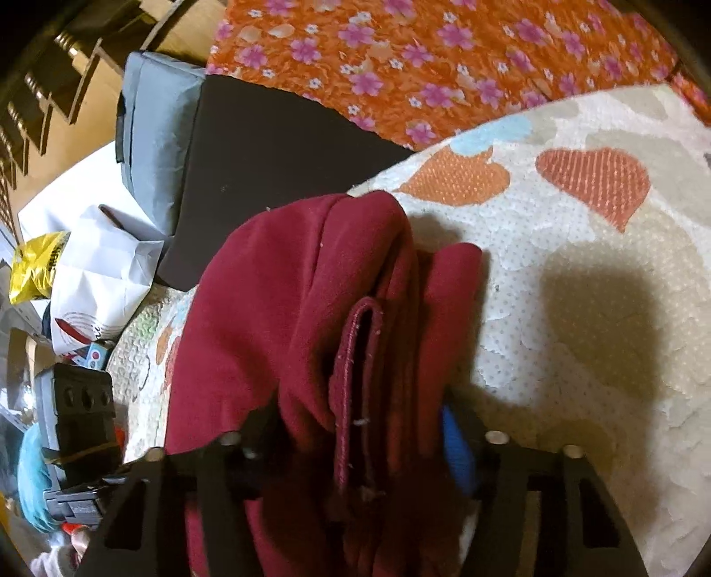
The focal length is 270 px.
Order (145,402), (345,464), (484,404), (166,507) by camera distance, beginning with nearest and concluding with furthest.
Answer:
(166,507), (345,464), (484,404), (145,402)

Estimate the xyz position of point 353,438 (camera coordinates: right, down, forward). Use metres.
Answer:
(-0.002, 0.042, 0.085)

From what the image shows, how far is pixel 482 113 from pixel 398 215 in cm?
23.2

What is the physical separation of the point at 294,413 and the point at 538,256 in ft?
0.46

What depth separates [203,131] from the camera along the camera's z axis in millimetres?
263

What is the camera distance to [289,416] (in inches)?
3.64

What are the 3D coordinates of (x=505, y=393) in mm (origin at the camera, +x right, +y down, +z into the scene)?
(66, 36, 105)

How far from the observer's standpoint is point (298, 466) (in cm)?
8.9

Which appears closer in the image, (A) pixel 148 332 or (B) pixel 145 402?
(B) pixel 145 402

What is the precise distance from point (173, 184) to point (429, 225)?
430mm

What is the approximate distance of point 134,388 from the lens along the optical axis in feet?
1.52

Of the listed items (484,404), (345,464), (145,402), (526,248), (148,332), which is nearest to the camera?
(345,464)

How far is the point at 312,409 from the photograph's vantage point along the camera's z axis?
91 millimetres

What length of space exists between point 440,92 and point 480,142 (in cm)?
7.5

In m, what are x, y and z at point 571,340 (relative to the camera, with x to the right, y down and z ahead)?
(0.096, 0.012, 0.095)

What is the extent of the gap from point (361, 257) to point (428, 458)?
0.275ft

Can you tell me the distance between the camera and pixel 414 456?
0.09 metres

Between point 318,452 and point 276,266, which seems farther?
point 276,266

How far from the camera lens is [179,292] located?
23.29 inches

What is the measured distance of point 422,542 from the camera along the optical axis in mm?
81

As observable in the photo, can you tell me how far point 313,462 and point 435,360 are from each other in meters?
0.06

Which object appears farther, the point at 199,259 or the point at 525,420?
the point at 199,259

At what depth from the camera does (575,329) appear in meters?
0.10
